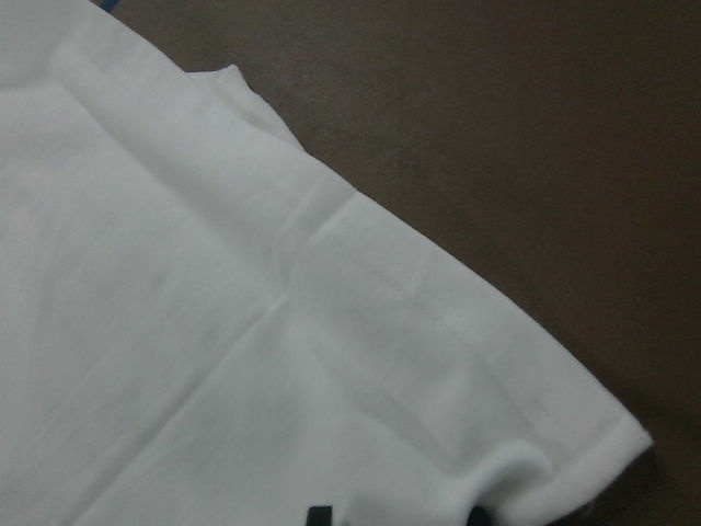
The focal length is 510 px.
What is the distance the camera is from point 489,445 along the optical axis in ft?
0.502

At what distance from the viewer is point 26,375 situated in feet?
0.720

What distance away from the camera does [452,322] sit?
16.7 centimetres

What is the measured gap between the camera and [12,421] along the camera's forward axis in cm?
21.5

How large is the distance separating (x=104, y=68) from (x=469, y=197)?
0.621ft

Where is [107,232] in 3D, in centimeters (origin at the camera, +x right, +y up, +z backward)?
(-10.9, 1.3, -22.7)

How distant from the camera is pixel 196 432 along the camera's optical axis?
0.622 ft

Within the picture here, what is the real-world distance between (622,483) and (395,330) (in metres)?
0.081

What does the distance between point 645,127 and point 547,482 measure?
12.2cm

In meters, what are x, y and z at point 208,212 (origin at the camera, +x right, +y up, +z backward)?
(-0.060, 0.021, -0.212)

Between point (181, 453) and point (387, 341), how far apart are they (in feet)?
0.291

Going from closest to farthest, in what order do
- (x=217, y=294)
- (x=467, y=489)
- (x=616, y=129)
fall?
(x=467, y=489) < (x=616, y=129) < (x=217, y=294)

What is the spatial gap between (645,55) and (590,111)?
28 mm

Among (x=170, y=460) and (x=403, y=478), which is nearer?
(x=403, y=478)

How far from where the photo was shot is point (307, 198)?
19.4 centimetres

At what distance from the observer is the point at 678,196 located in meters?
0.164

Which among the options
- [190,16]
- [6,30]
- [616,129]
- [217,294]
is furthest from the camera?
[6,30]

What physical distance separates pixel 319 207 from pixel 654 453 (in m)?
0.134

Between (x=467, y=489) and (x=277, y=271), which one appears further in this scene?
(x=277, y=271)

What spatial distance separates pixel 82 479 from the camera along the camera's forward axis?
0.648 ft

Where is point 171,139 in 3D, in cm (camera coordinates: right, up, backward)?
(-8.0, 5.4, -22.5)

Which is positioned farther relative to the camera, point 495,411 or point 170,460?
point 170,460

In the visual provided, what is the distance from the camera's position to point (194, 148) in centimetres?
21.9
